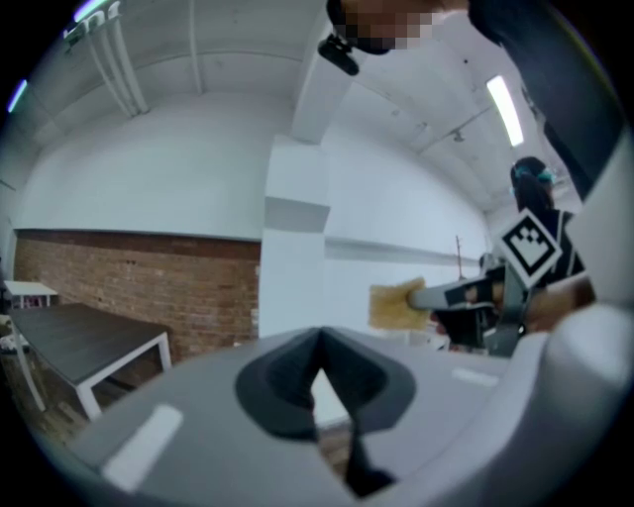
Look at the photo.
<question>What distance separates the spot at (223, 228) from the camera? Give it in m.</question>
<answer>0.861 meters</answer>
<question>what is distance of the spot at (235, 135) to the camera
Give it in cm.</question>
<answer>96.5 centimeters</answer>
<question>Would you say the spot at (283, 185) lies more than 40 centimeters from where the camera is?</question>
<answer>Yes</answer>
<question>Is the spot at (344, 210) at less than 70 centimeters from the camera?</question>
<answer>No</answer>
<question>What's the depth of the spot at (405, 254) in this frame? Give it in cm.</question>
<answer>154.3 centimeters</answer>
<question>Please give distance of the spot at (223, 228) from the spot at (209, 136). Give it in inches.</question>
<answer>34.4 inches</answer>
